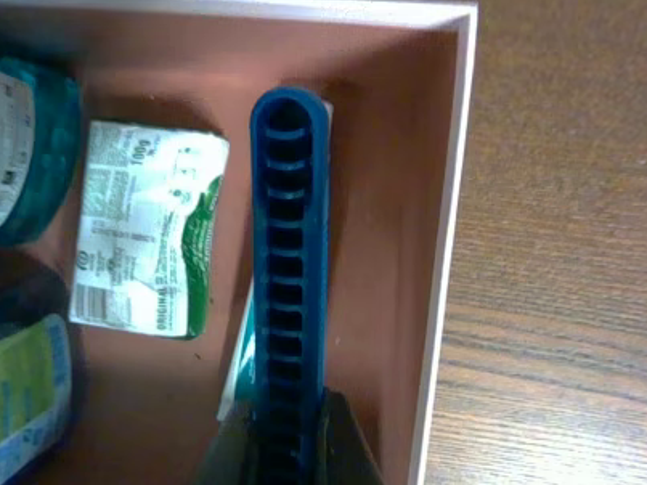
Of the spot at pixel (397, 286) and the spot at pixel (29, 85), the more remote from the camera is the spot at pixel (397, 286).
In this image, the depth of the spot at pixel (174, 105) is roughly 23.0 cm.
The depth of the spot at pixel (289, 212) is 8.0 cm.
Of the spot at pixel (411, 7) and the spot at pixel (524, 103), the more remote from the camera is the spot at pixel (524, 103).
